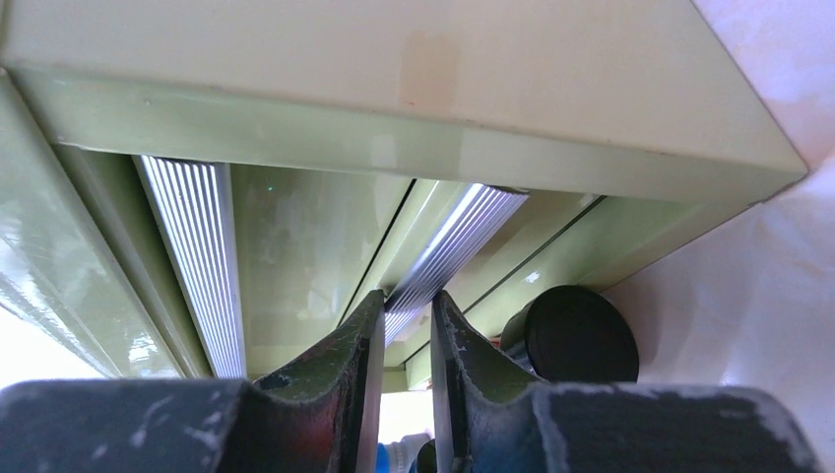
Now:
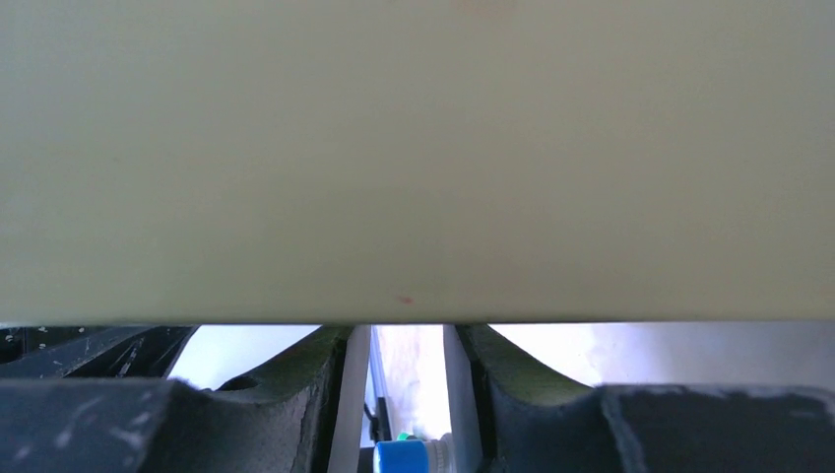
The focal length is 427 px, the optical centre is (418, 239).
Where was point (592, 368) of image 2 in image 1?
hidden
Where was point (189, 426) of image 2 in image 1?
on the gripper
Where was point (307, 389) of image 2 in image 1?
on the gripper
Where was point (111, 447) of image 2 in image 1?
on the gripper
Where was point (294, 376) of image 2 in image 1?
on the gripper
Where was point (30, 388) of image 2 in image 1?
on the gripper
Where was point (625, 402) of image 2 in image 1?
on the gripper
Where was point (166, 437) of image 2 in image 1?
on the gripper
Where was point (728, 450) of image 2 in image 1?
on the gripper
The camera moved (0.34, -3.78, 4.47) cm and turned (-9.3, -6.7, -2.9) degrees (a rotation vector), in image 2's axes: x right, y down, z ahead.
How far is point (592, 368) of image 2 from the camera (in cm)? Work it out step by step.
In image 1: hidden, so can't triangulate
Depth by eye ≈ 16.4 cm
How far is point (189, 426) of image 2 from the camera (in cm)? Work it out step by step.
In image 1: it moves with the camera, so can't triangulate
Depth by eye ≈ 3.3 cm
